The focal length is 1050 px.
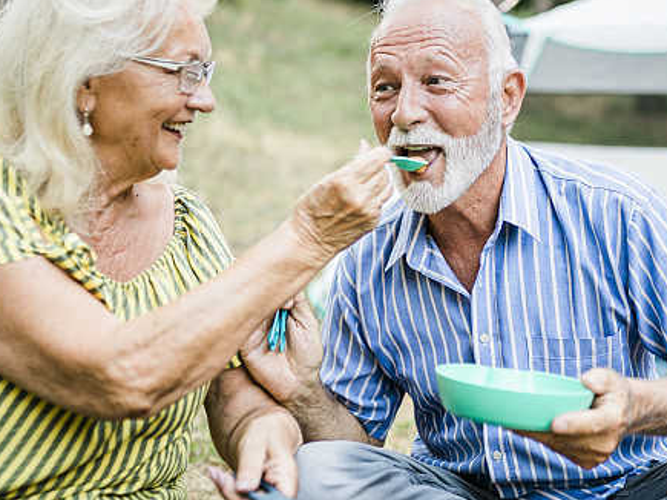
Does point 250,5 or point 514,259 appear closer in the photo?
point 514,259

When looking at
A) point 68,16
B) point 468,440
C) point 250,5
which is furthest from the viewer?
point 250,5

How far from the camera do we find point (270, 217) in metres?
7.86

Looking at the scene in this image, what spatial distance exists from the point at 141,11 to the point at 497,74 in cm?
84

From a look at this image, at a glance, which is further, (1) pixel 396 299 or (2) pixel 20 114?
(1) pixel 396 299

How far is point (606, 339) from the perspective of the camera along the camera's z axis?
2.28m

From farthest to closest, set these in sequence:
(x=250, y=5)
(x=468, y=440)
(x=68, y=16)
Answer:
(x=250, y=5), (x=468, y=440), (x=68, y=16)

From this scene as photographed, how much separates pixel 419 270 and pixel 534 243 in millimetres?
270

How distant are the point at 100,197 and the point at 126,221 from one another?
0.08 meters

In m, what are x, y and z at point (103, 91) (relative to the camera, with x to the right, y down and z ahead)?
(-0.43, -0.30, 2.05)

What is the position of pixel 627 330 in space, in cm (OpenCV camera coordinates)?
(67, 18, 231)

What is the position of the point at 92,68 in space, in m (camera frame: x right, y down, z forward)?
(-0.44, -0.33, 2.00)

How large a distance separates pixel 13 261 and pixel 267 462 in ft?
2.01

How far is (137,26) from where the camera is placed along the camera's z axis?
6.67ft

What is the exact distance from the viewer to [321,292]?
544 cm

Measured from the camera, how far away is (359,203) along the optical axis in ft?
6.31

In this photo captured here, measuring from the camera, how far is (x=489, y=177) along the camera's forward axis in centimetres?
240

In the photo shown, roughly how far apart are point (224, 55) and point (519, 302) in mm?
11283

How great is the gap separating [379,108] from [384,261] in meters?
0.36

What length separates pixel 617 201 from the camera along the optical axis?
7.38 ft

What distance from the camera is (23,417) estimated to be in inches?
74.8

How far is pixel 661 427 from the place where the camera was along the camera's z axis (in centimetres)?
195
